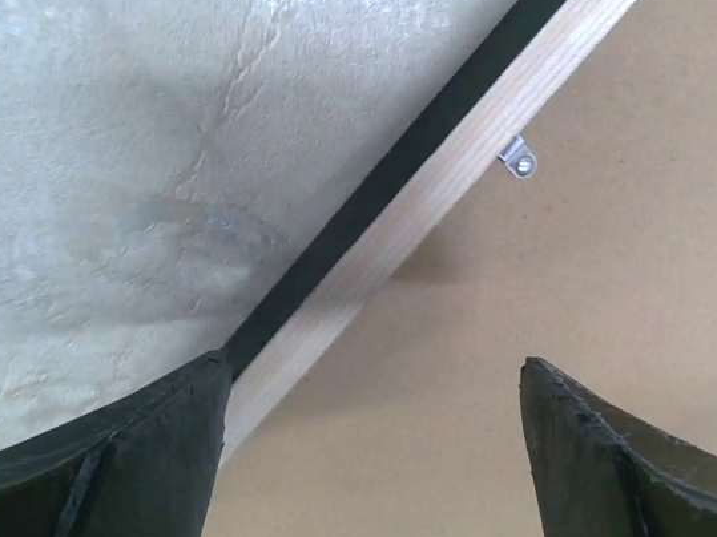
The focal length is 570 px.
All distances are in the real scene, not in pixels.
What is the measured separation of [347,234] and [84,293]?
7.0 centimetres

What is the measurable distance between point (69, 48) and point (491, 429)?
0.583 feet

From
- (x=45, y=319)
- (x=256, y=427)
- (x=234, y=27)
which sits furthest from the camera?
(x=256, y=427)

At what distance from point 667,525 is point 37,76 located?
142 mm

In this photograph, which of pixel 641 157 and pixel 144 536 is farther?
pixel 641 157

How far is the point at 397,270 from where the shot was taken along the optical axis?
16.6 centimetres

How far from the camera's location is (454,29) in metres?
0.143

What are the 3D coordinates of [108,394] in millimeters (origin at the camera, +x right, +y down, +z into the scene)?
(-71, 36, 170)

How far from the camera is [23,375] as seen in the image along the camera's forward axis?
0.528 ft

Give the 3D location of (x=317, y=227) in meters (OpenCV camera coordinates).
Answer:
(-0.011, -0.011, 0.160)

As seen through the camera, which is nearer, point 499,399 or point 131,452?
point 131,452

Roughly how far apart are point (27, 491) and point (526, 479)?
0.679 ft

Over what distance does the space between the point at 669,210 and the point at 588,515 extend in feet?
0.422

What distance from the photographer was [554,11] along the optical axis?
0.446 ft

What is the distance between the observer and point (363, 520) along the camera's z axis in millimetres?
218

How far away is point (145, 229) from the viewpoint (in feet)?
0.491

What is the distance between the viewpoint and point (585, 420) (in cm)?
9.5

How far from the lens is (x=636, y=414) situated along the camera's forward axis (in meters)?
0.230

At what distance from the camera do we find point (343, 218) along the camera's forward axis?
157 millimetres

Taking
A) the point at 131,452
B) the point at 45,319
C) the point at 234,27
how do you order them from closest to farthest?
the point at 131,452 → the point at 234,27 → the point at 45,319

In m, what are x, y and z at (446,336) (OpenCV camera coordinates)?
(0.029, 0.022, 0.185)

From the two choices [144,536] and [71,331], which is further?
[71,331]

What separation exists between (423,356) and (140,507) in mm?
106
